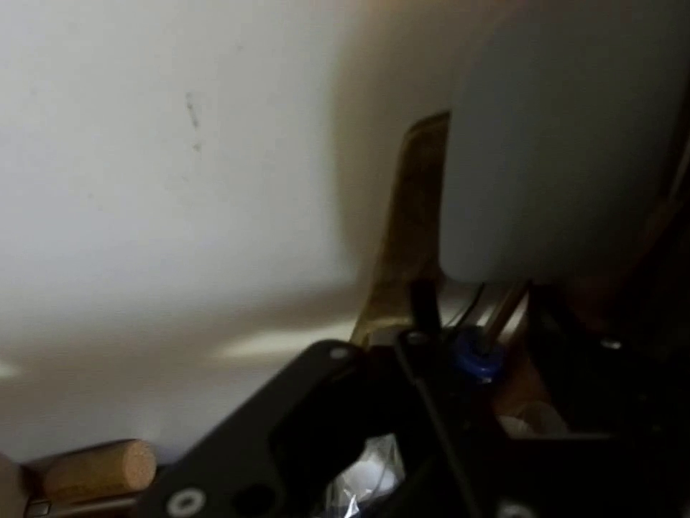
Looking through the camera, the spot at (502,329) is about 18.7 cm away.
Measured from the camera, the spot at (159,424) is 24.7 cm away.
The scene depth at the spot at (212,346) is 19.6 cm.
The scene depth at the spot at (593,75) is 9.9 cm.
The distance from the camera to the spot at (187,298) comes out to 17.2 cm.
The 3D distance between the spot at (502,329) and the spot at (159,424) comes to 16.2 cm.
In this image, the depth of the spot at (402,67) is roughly 11.3 cm.
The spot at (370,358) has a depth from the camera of 12.6 cm.
